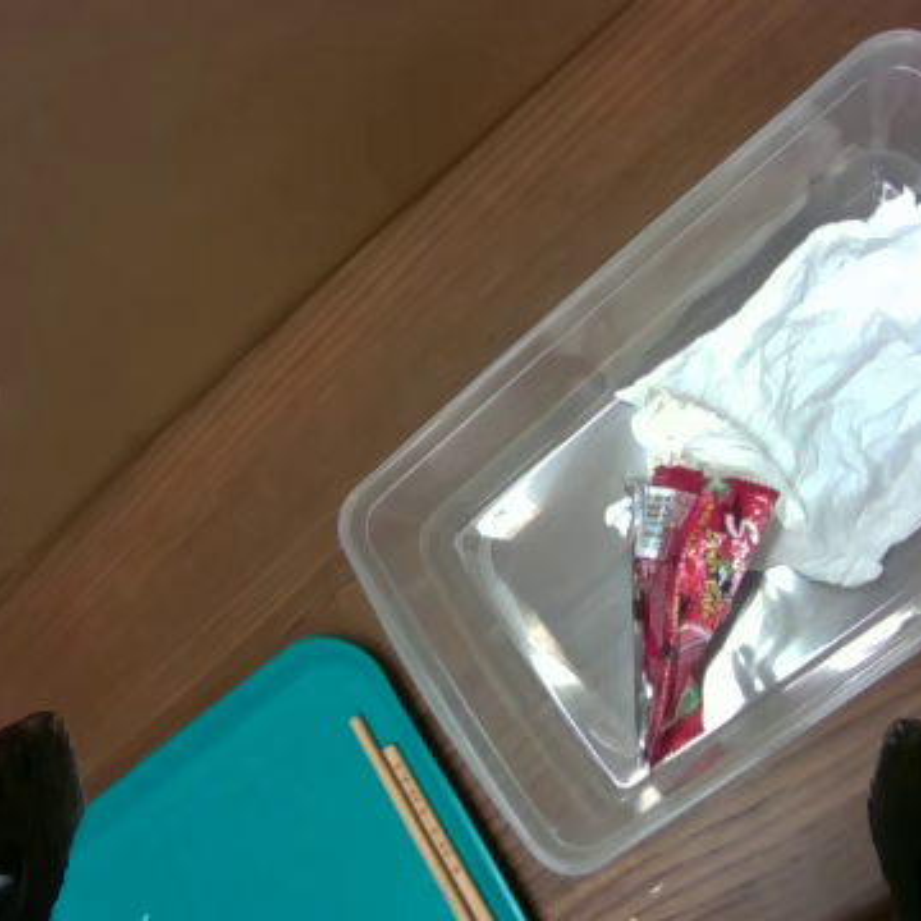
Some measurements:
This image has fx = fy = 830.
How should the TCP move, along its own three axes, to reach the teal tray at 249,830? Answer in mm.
Left by 131 mm, down by 327 mm and forward by 276 mm

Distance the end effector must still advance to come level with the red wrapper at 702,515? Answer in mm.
250 mm

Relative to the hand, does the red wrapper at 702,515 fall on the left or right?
Right

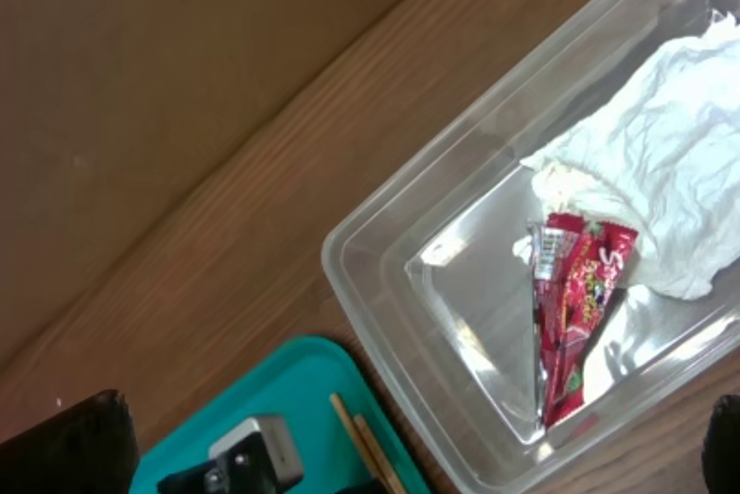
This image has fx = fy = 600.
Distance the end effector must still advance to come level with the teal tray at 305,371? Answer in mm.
312 mm

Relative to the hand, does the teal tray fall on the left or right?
Left

